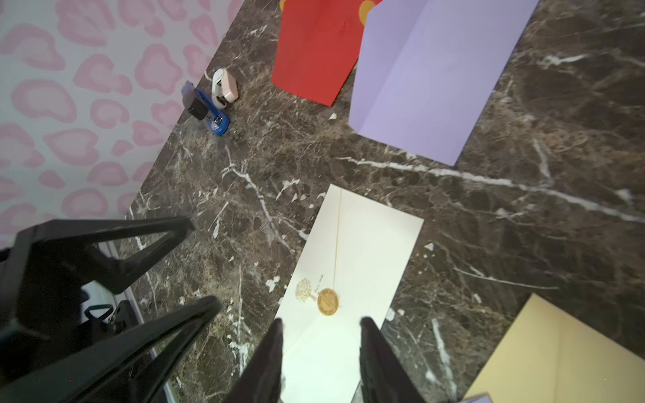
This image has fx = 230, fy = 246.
**Question:** In the camera image, which one lacks the other on its right side: the lilac envelope at pixel (435, 46) or the yellow envelope at pixel (554, 361)?
**Answer:** the yellow envelope

**Question:** Suppose wrapping paper unrolled sideways across the frame reached the lilac envelope at pixel (435, 46) first and the yellow envelope at pixel (554, 361) second. Which edge, left or right, did it start at?
**Answer:** left

**Question:** A robot reported the lilac envelope at pixel (435, 46) as the more distant object compared with the yellow envelope at pixel (554, 361). Was that report accurate?
**Answer:** yes

**Question:** When painting this scene from back to front, would the yellow envelope at pixel (554, 361) be painted before the lilac envelope at pixel (435, 46)?
**Answer:** no

**Question:** Which of the lilac envelope at pixel (435, 46) or the yellow envelope at pixel (554, 361) has the larger y coordinate if y increases downward in the image?
**Answer:** the yellow envelope

